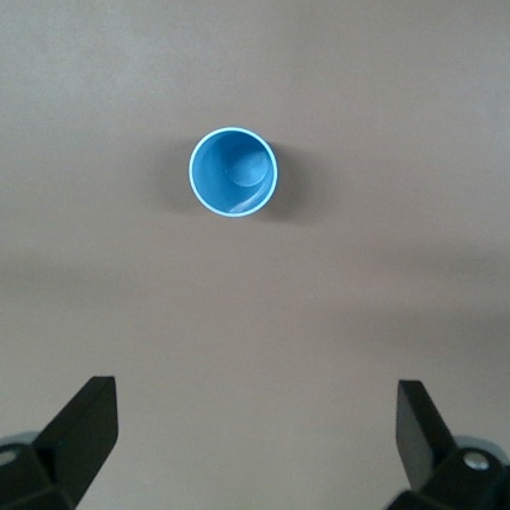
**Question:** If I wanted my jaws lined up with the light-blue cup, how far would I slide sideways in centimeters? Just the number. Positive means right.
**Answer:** -5.0

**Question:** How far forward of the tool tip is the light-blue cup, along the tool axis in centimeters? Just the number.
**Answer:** 36.7

